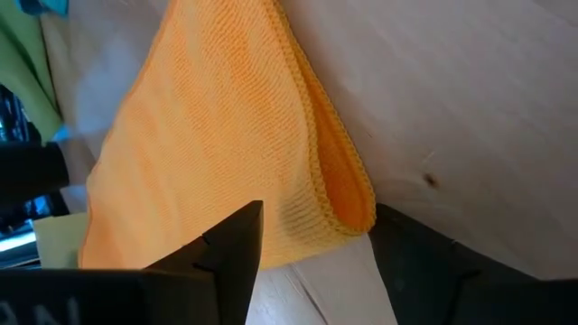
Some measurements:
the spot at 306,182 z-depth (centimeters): 11
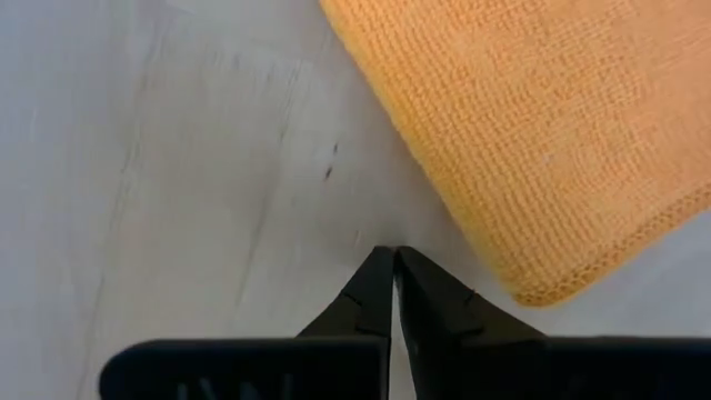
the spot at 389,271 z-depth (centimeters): 9
